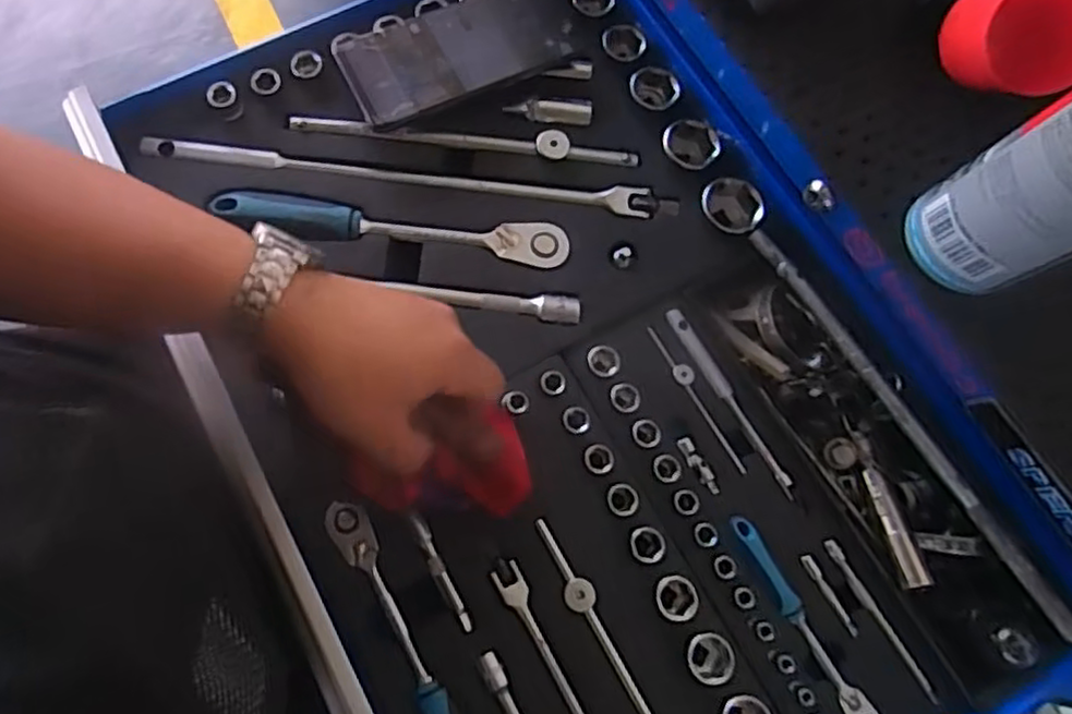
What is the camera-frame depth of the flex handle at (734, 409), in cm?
46.7
